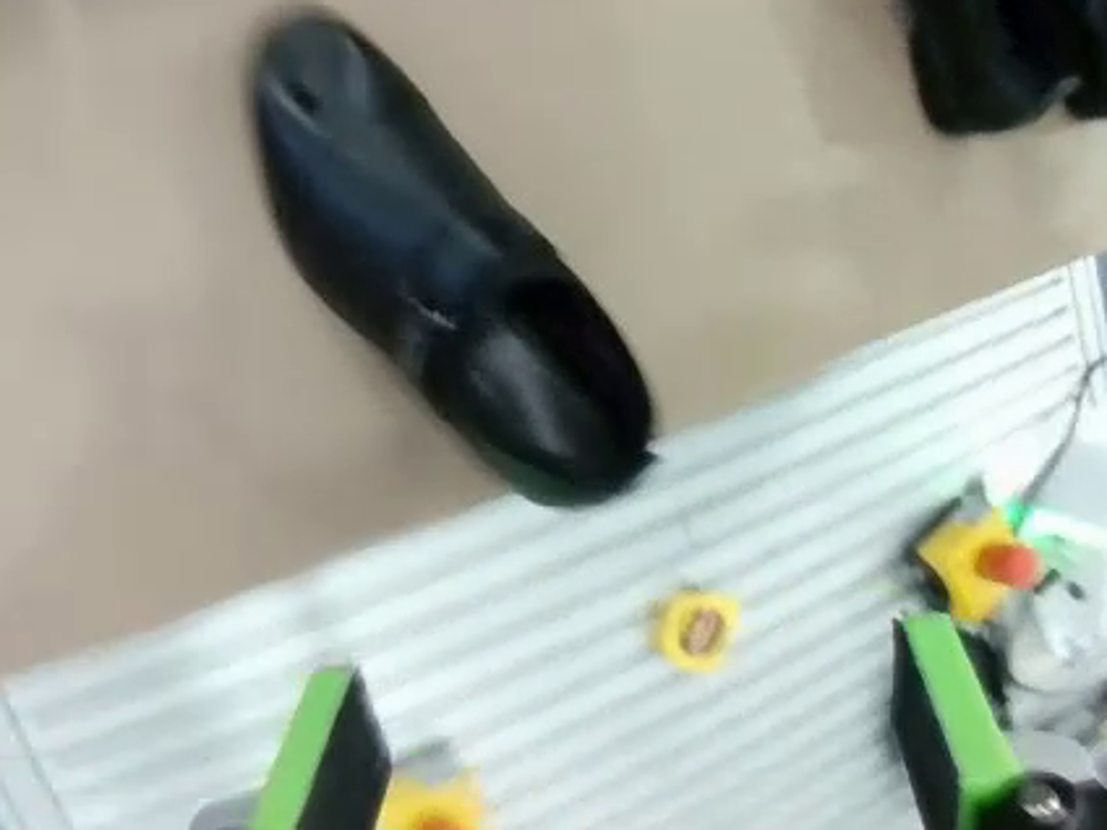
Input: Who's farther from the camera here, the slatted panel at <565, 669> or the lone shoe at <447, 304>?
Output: The more distant is the slatted panel.
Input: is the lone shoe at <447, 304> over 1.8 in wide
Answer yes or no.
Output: Yes
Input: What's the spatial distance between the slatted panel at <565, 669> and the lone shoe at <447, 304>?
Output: Estimated: 36.1 cm.
